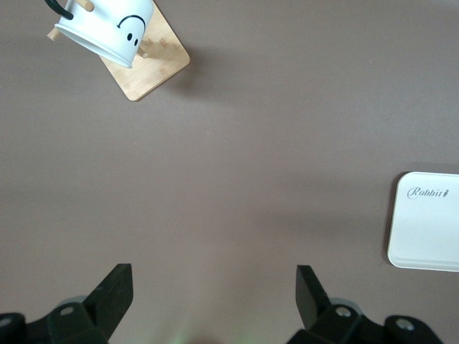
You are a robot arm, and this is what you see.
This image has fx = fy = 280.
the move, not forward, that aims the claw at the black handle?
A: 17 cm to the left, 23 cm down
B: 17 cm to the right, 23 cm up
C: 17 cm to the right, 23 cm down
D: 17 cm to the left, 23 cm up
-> D
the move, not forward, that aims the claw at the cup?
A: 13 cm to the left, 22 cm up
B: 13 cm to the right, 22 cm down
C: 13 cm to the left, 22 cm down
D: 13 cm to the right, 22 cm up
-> A
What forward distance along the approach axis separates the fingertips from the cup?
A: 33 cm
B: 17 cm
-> B
